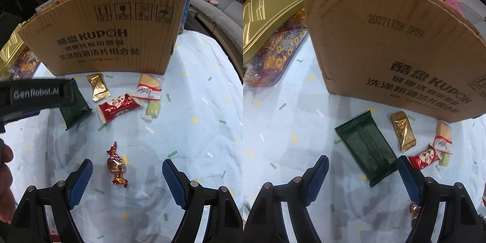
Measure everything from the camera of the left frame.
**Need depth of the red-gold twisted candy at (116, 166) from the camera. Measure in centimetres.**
14.0 cm, roughly.

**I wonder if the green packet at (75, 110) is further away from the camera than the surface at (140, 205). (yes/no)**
yes

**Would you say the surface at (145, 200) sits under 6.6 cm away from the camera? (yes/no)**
no

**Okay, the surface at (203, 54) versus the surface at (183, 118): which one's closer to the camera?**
The surface at (183, 118), it seems.

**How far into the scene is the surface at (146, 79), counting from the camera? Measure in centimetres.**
It's 17.8 cm away.

